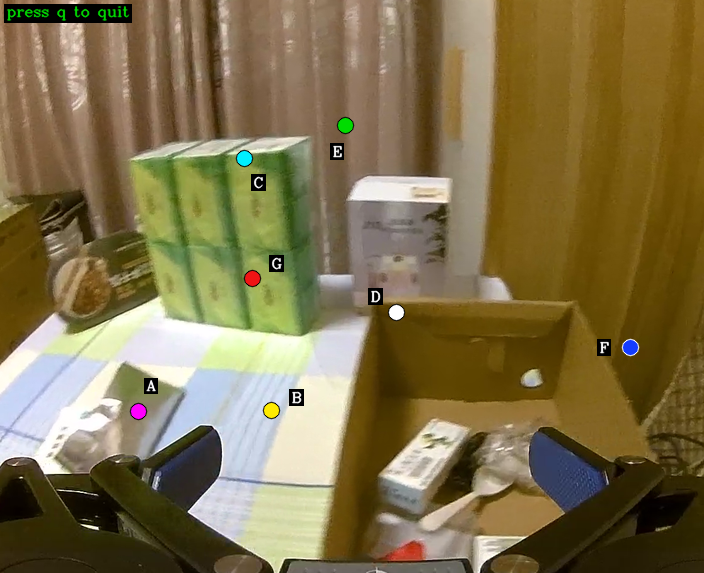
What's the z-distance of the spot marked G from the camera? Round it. 63 cm
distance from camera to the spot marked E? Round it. 150 cm
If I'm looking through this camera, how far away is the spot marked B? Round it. 52 cm
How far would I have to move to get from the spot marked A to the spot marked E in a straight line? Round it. 126 cm
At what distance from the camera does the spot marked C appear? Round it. 55 cm
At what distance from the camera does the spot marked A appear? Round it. 45 cm
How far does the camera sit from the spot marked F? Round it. 84 cm
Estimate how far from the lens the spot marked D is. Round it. 48 cm
